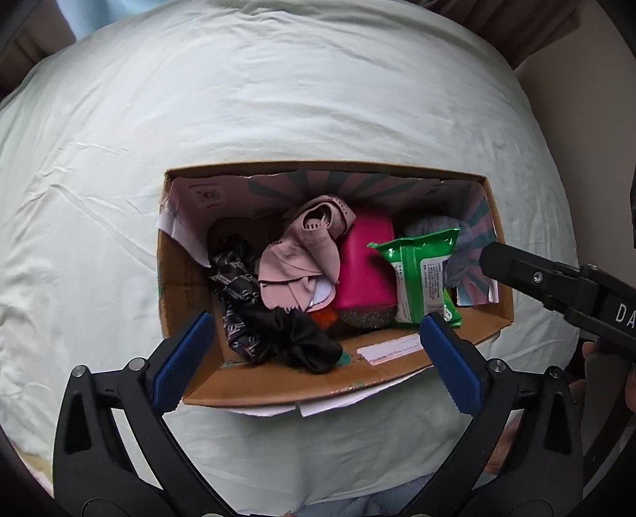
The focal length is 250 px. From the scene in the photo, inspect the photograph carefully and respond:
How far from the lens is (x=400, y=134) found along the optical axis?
1.032 ft

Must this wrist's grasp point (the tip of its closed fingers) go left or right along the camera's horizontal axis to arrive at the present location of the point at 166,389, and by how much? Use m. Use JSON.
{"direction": "left", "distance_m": 0.053}

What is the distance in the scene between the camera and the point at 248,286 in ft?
0.649

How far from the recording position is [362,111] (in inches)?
12.17

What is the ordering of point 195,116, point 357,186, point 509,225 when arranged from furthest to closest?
point 509,225, point 195,116, point 357,186

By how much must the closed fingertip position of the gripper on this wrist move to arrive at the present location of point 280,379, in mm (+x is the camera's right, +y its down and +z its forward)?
(-29, 69, 37)

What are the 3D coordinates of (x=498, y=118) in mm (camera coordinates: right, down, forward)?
(409, -286, 383)

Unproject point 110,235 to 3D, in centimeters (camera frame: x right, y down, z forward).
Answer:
(-25.0, -1.2, 21.6)

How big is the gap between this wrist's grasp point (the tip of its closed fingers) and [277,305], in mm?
71

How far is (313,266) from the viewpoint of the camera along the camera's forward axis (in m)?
0.193

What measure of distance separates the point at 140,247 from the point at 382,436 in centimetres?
37.1

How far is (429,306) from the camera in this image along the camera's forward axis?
0.196 metres

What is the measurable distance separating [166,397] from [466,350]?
0.112m

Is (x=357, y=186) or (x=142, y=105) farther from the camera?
(x=142, y=105)

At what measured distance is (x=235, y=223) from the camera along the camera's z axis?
0.244m

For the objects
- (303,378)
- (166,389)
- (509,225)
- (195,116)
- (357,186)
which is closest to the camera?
(166,389)

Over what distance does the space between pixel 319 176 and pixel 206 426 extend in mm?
293

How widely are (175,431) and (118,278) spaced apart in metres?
0.194

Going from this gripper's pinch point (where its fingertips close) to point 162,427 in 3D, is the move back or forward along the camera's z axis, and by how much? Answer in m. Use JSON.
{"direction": "back", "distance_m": 0.088}

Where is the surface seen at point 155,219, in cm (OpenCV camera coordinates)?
(-18.5, -2.9, 23.3)

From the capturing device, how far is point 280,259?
198 mm

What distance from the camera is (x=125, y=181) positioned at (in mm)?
230

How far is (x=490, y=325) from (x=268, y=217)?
261 mm

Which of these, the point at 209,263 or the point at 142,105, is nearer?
the point at 209,263

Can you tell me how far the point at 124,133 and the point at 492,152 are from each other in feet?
2.039

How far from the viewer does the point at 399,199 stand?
0.241m

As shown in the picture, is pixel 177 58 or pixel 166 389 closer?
pixel 166 389
